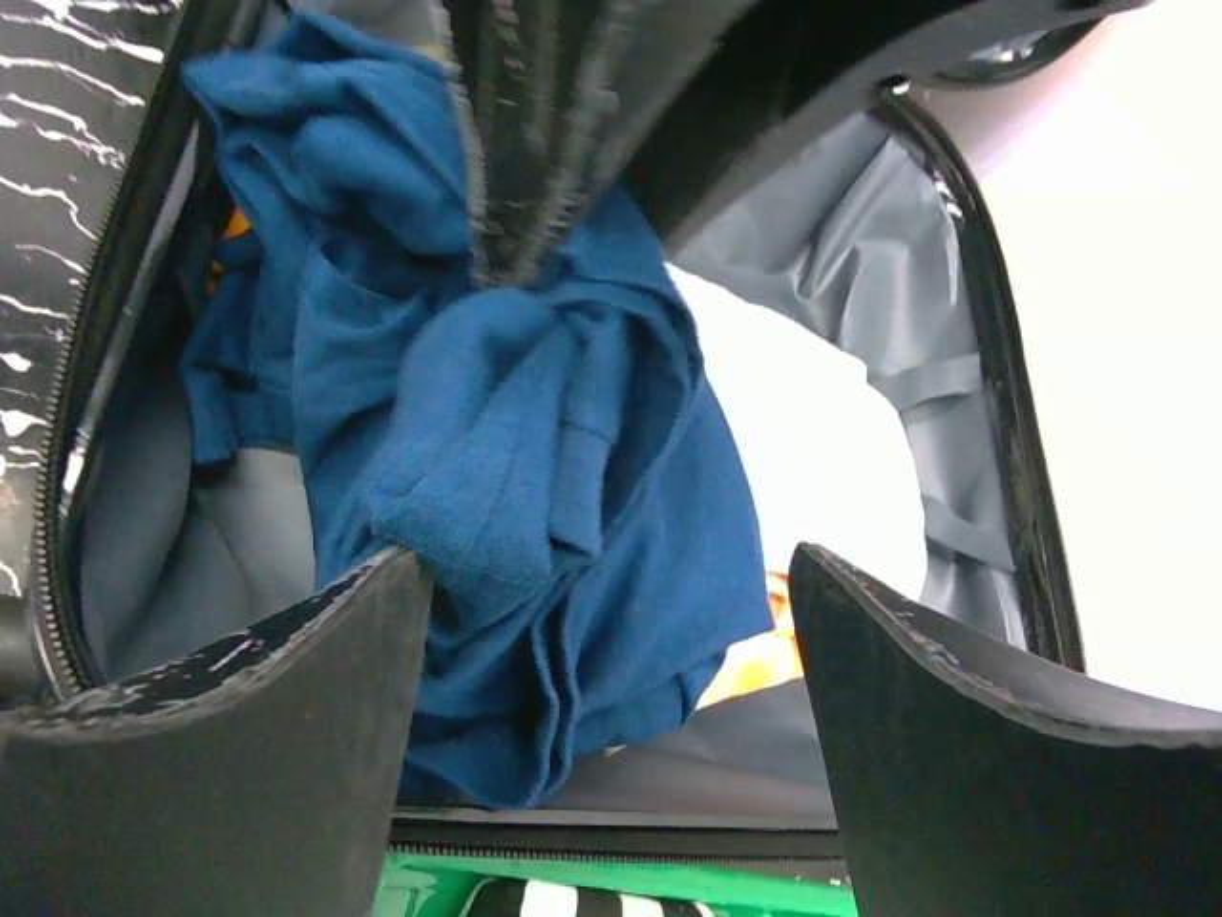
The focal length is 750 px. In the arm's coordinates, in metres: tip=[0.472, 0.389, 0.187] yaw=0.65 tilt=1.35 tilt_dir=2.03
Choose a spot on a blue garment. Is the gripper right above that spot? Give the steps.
Blue garment: pixel (531, 438)
Spot straight below the gripper: (565, 580)
Gap right in the picture ≈ -0.022 m
Gap up in the picture ≈ 0.019 m
Picture right, in the arm's axes = (cos(yaw), sin(yaw)) = (cos(0.65), sin(0.65)) = (0.796, 0.605)
Picture up, in the arm's axes = (-sin(yaw), cos(yaw)) = (-0.605, 0.796)
Move = gap right × picture right + gap up × picture up = -0.022 × (0.796, 0.605) + 0.019 × (-0.605, 0.796) = (-0.029, 0.002) m
New position = tip + move = (0.472, 0.389) + (-0.029, 0.002) = (0.443, 0.391) m
Length of the move = √((-0.029)² + 0.002²) = 0.029 m
Lined up (within 0.02 m)? 0.029 ≥ 0.02, so no
